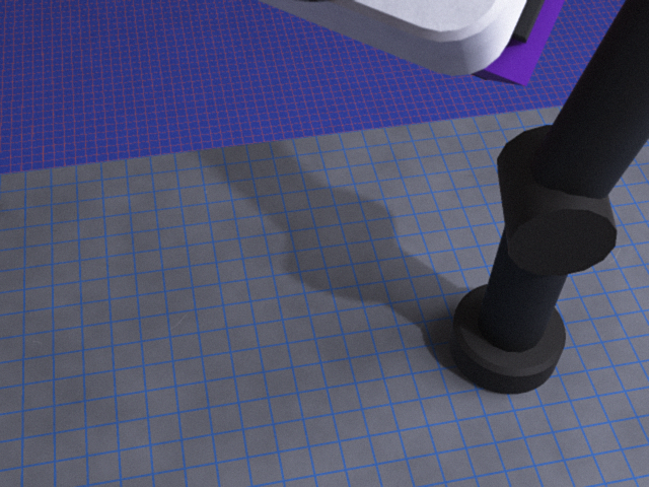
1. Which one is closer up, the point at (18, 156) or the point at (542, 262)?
The point at (542, 262).
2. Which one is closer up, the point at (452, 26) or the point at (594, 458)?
The point at (452, 26).
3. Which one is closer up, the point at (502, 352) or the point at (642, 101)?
The point at (642, 101).
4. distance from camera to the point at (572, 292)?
29.0 in.
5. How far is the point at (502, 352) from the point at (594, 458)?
4.0 in.
